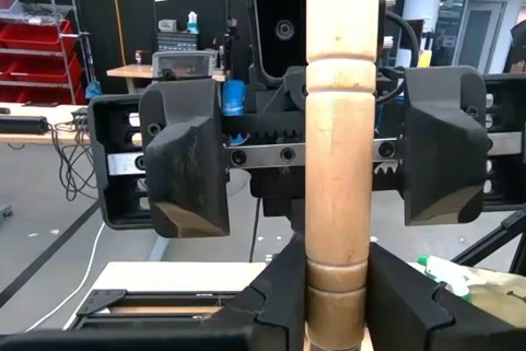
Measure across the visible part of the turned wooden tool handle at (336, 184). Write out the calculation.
True size ≈ 1.6 cm
Edge pixels: (305, 184), (371, 184)
Size in the image = 371 - 305 = 66 px
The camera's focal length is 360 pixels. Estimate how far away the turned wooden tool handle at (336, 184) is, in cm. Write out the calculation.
Distance from the camera = focal length · true size / size in the image = 360 · 1.6 / 66 = 8.7 cm
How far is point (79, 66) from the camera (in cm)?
389.4
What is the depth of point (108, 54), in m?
3.972
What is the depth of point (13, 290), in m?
1.814
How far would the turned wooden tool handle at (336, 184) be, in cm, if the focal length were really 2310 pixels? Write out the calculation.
Distance from the camera = focal length · true size / size in the image = 2310 · 1.6 / 66 = 56.0 cm
